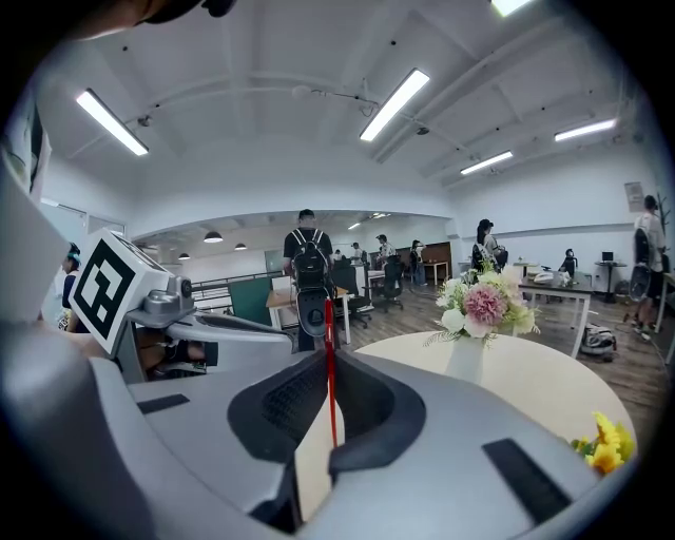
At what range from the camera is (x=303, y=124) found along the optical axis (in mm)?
2110

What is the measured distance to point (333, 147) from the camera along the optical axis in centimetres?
270.9

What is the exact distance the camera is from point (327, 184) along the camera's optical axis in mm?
2712

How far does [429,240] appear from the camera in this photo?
470.3cm

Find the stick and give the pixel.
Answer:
[330, 366]

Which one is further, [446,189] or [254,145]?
[446,189]

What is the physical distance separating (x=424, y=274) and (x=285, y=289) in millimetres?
4112

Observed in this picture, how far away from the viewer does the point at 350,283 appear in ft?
8.97

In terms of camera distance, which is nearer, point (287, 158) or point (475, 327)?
point (475, 327)

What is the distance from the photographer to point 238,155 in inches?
85.27

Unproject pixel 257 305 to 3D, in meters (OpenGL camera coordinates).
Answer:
(-1.233, -0.542, -2.341)

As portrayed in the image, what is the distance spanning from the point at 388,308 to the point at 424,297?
1.00 m

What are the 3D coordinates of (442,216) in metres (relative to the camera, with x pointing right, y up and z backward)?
(2.915, 1.489, -3.741)

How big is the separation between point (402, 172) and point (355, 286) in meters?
2.96

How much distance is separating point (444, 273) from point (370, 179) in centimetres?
363.8

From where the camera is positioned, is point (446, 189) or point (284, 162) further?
point (446, 189)

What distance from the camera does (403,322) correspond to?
2381 mm

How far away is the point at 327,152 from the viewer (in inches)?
105.35
